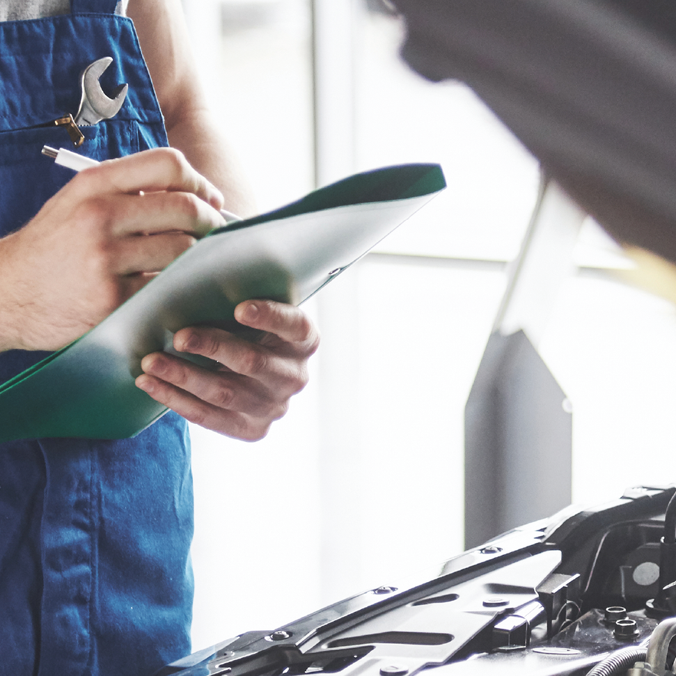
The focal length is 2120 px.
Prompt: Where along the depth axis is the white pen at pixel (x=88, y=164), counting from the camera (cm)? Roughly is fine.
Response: 134cm

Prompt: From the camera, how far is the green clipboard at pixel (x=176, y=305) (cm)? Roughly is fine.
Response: 122cm

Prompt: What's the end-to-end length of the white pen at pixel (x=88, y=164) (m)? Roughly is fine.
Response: 0.13m

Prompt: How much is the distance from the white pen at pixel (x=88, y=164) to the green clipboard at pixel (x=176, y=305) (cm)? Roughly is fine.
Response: 16cm

